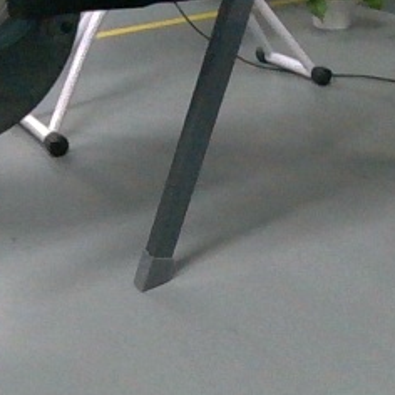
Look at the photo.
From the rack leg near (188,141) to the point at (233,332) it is 27.8 cm.
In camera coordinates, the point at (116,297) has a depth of 99.8 cm.
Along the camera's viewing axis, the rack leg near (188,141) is 96.0 cm out.
